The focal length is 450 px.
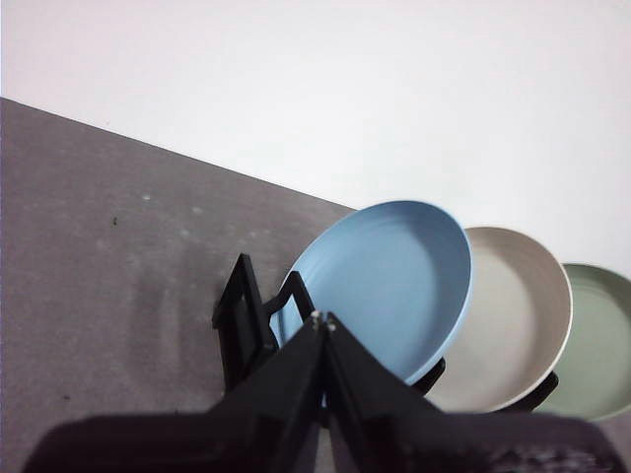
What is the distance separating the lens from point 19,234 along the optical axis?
41.1 centimetres

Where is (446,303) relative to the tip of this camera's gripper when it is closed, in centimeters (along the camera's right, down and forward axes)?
(9.9, 2.6, 22.7)

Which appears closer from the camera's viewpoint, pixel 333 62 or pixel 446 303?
pixel 446 303

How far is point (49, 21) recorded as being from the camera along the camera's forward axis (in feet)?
2.038

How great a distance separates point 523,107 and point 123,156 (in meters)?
0.711

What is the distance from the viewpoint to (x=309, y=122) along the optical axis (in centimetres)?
78.5

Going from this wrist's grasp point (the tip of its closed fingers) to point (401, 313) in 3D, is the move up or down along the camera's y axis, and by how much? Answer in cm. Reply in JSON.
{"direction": "down", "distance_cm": 3.9}

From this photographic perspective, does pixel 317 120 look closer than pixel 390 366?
No

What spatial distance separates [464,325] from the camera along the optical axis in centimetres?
44.8

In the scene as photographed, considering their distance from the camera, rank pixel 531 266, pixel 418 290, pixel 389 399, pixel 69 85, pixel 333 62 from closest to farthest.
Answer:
pixel 389 399, pixel 418 290, pixel 531 266, pixel 69 85, pixel 333 62

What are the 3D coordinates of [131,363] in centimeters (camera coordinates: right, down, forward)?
(-14.5, 9.6, 34.1)

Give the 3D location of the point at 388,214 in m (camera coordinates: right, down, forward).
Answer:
(0.065, -0.022, 0.438)

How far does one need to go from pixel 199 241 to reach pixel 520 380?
36.9 centimetres

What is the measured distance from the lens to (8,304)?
33.8cm

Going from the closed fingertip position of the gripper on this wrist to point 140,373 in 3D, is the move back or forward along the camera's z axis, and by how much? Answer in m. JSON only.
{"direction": "forward", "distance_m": 0.204}

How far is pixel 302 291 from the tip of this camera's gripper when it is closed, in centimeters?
26.1

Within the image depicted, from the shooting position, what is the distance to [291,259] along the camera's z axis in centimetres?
59.9

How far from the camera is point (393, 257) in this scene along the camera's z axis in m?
0.426

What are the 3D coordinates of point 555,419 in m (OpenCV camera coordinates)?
(0.029, 0.023, 0.057)

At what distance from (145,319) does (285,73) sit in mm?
495

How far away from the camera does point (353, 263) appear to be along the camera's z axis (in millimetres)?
443

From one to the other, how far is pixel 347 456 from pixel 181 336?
1.073ft

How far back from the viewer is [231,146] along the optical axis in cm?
77.4

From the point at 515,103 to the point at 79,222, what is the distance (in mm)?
762

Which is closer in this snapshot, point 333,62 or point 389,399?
point 389,399

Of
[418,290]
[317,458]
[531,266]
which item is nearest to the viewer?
[317,458]

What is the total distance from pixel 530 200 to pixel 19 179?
93.3 cm
